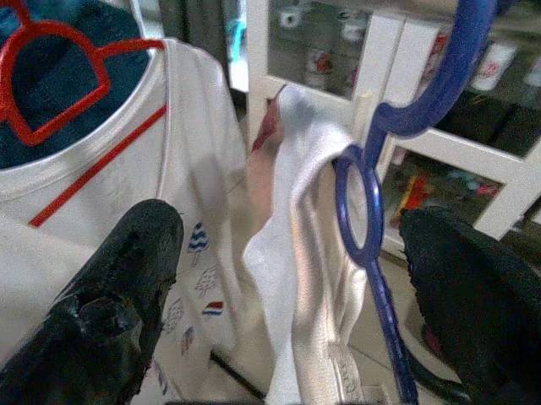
**Which one is more distant from the lens: point [289, 43] or point [263, 137]? Tell me briefly.**
Point [289, 43] sits farther back.

**From the camera's point of view, which is nearer: point [357, 48] or point [45, 207]? Tell me briefly.**
I'd say point [45, 207].

**In the actual world, point [120, 26] is how far from point [227, 149]? Roughly is fine. Tell me briefly.**
~7 inches

**What is the distance between the camera and point [227, 149]? Roughly is fine. Tell me briefly.**
I'd estimate 18 inches.

